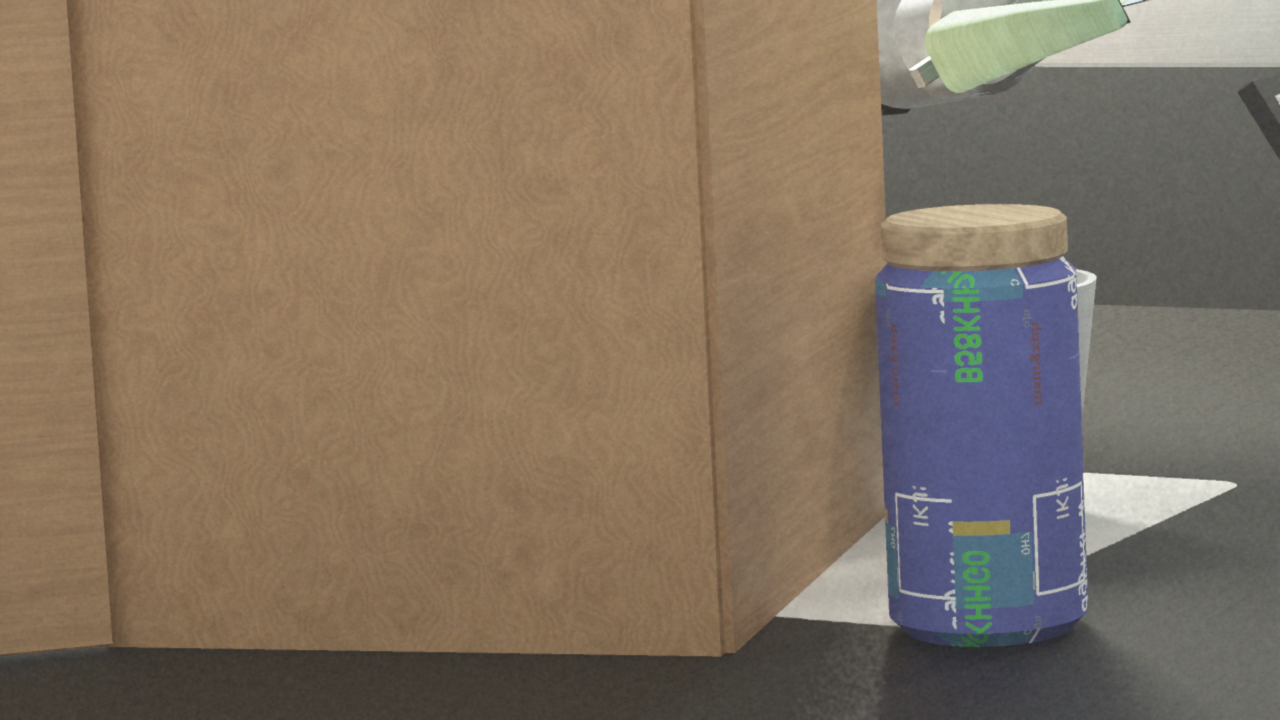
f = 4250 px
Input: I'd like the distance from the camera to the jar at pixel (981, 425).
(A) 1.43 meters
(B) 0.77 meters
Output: (A) 1.43 meters
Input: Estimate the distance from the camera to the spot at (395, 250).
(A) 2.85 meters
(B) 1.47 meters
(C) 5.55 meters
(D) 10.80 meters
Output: (B) 1.47 meters
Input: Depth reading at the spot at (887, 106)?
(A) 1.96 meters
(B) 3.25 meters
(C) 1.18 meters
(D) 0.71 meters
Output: (A) 1.96 meters
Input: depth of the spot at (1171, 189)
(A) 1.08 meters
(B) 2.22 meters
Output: (B) 2.22 meters
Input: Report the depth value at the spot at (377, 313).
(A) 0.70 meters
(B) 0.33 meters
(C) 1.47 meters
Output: (C) 1.47 meters
